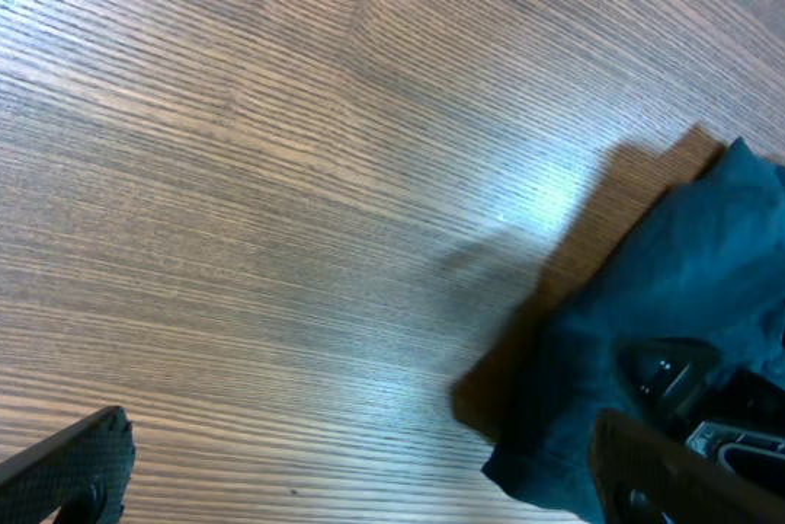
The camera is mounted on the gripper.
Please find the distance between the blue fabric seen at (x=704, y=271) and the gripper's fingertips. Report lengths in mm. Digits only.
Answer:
251
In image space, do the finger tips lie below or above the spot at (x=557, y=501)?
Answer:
above
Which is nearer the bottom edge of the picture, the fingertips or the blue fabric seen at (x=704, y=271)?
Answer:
the fingertips
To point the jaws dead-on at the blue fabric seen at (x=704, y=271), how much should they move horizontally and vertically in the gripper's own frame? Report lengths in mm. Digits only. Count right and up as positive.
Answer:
(188, -46)
